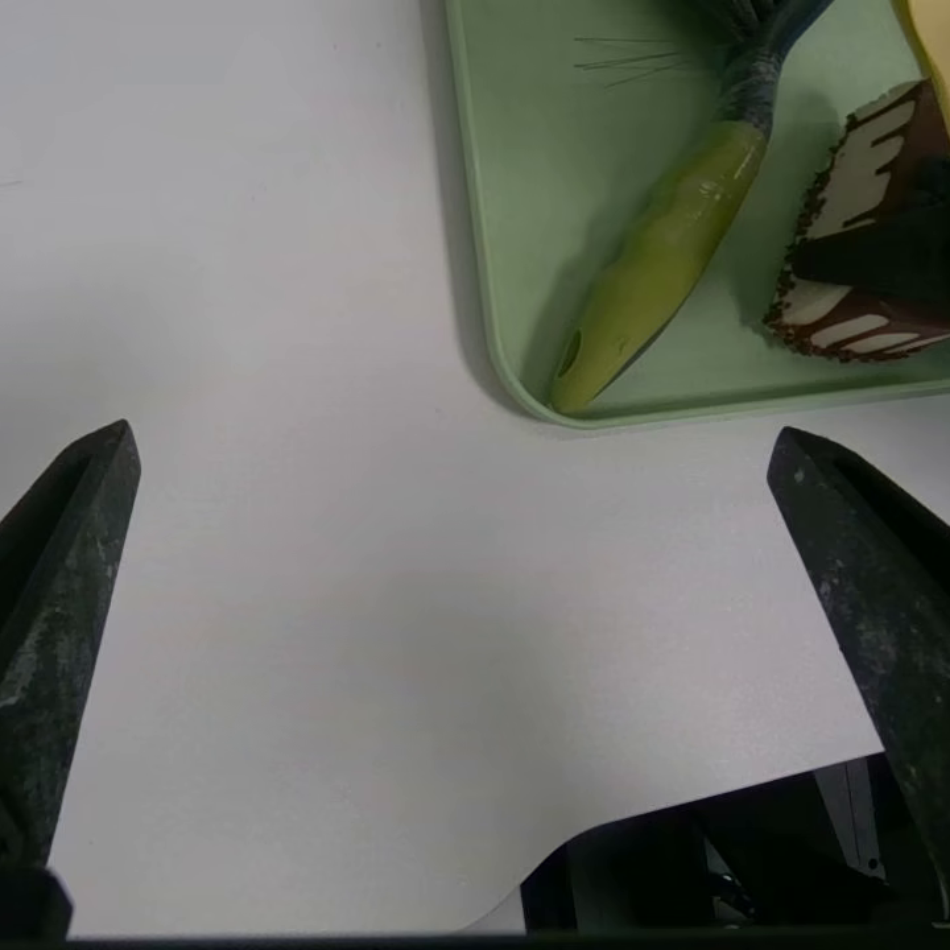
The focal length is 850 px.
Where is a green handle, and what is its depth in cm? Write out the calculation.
Location: (641, 288)
Edges: (563, 413), (746, 124)
Apparent span = √((746 - 563)² + (413 - 124)²) = 342 px
True span ≈ 11.8 cm
Depth = focal length × true span / apparent span = 850 × 11.8 / 342 = 29.3 cm
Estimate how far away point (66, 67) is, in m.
0.264
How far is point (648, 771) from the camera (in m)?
0.310
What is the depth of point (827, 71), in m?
0.336
